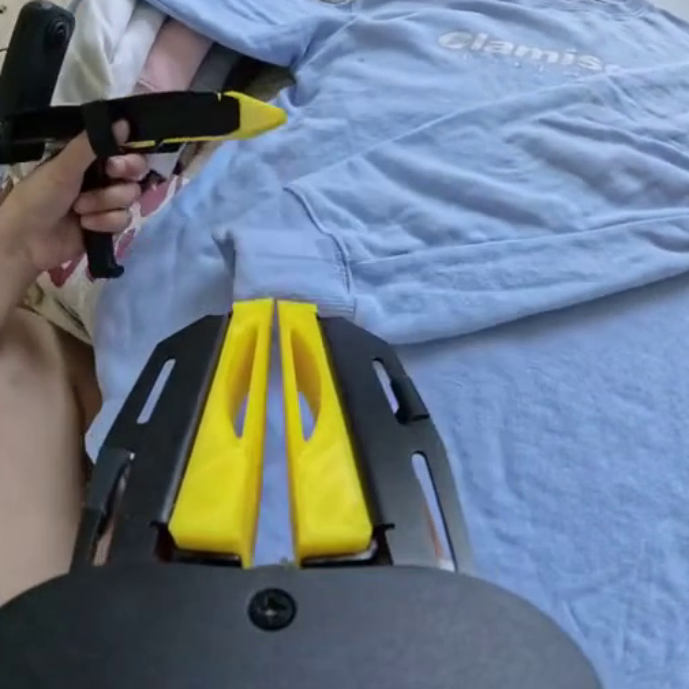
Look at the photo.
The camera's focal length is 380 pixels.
For this image, determine the depth of the surface at <392, 88>.
[A] 7 inches [B] 30 inches [C] 3 inches [D] 14 inches
[D] 14 inches
Give the depth of the surface at <367, 197> relative to the camera.
[A] 7 inches [B] 5 inches [C] 11 inches [D] 3 inches
[C] 11 inches
What is the Euclidean distance between the surface at <163, 183> and the surface at <367, 197>?
[A] 6 inches [B] 11 inches [C] 20 inches
[B] 11 inches
Is the surface at <377, 193> further away from the camera than the surface at <377, 480>?
[A] No [B] Yes
[B] Yes
Say the depth of the surface at <520, 228>.
[A] 10 inches [B] 15 inches
[A] 10 inches
Depth of the surface at <163, 183> from the viewer?
[A] 8 inches [B] 4 inches [C] 16 inches
[C] 16 inches
What is the distance between the camera and the surface at <546, 18>?
[A] 14 inches [B] 42 inches [C] 8 inches [D] 25 inches
[A] 14 inches
